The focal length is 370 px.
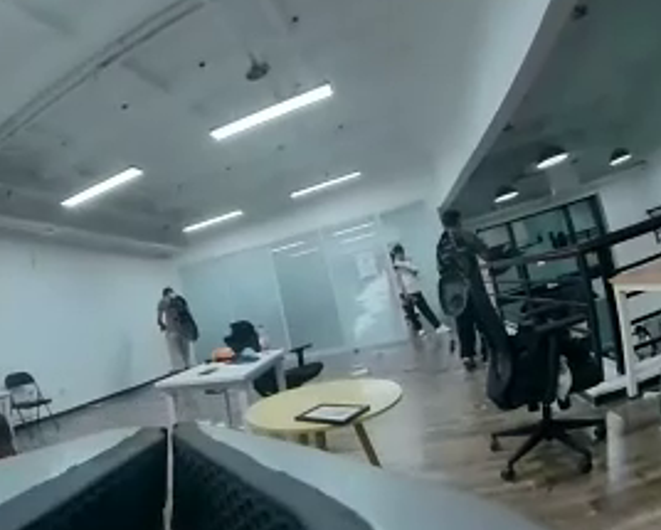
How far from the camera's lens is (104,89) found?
3.207 metres

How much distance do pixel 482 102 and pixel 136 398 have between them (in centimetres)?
583.9

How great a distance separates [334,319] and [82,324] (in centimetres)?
406.1

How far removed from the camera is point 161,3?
2.288 m

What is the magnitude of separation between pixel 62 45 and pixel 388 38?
3554 mm

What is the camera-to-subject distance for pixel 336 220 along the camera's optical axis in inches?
257.51

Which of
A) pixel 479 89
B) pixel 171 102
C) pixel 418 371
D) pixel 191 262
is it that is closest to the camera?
pixel 479 89

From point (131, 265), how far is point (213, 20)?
479.8 cm

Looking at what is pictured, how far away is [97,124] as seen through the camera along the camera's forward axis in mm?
3742

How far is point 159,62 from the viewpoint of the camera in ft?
10.470

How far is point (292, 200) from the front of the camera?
656.3 cm

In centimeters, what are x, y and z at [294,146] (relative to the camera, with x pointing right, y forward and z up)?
(-55.4, 654.6, 208.4)

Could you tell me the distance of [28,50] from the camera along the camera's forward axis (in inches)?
79.30

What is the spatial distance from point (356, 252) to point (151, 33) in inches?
185.40

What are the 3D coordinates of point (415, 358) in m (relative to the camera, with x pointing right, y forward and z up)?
(1.194, 5.400, -1.266)

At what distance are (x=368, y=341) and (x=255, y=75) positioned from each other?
459.4cm

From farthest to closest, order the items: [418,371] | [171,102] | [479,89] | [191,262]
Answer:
[191,262], [418,371], [171,102], [479,89]

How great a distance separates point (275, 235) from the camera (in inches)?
253.37

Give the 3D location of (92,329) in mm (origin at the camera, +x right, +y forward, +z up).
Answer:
(-3674, 5068, -1105)

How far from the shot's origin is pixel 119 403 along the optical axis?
4842 millimetres

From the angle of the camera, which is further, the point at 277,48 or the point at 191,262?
the point at 191,262

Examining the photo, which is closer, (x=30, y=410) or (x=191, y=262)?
(x=30, y=410)

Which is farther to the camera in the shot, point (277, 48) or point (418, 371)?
point (418, 371)
